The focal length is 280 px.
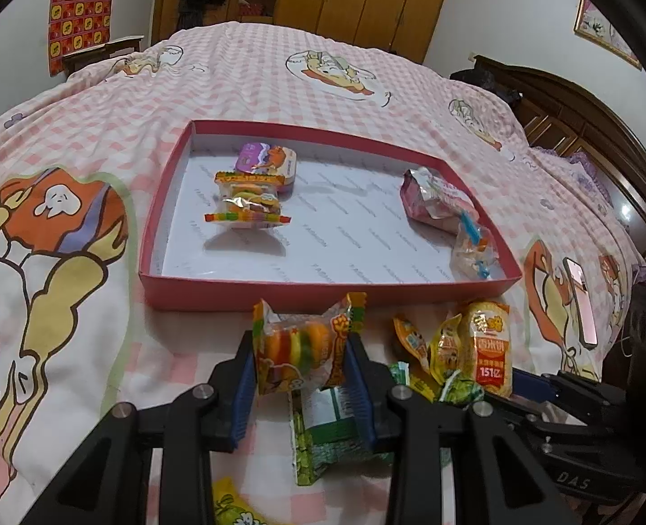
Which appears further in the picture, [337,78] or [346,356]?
[337,78]

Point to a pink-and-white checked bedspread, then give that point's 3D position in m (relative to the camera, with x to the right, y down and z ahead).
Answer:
(129, 110), at (-0.253, -0.209, 0.260)

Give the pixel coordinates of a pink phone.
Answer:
(580, 296)

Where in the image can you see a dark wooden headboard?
(580, 118)

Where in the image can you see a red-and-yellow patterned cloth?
(78,17)

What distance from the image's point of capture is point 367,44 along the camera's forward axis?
2150 millimetres

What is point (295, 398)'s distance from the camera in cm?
12.5

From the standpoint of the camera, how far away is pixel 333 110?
0.420 meters

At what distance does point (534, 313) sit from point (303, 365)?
26.2 centimetres

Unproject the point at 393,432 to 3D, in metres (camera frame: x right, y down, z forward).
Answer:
(0.021, 0.047, 0.066)

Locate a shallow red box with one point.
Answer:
(310,296)

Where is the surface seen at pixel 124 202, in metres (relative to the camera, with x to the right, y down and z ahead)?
(-0.132, -0.042, 0.147)

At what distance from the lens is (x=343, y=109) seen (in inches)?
17.06

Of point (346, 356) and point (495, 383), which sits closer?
point (346, 356)

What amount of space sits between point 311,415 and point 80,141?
13.18 inches

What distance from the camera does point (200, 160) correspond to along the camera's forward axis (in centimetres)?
21.3

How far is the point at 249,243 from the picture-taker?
0.566 ft

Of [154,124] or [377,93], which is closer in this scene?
[154,124]

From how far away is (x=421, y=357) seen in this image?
5.87 inches

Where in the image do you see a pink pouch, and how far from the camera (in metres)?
[434, 199], 0.222 metres

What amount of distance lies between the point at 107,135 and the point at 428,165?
1.177ft

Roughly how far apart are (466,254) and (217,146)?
0.786 ft

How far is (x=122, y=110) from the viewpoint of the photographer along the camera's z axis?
0.247 metres
